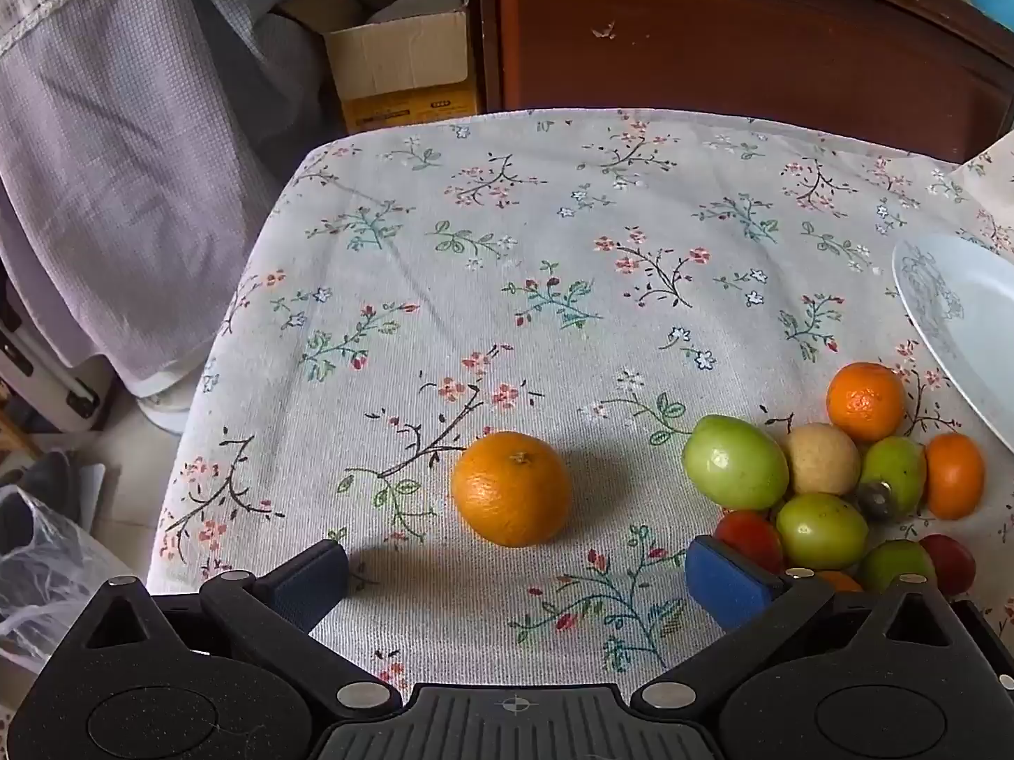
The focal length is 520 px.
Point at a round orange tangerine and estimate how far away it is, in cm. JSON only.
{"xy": [512, 488], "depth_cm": 14.0}
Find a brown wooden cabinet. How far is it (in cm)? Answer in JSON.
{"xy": [747, 40], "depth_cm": 24.8}
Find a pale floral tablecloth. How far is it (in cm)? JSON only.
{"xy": [586, 229], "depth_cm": 24.5}
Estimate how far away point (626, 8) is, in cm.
23.8
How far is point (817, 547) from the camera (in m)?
0.14
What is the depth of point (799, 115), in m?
0.29
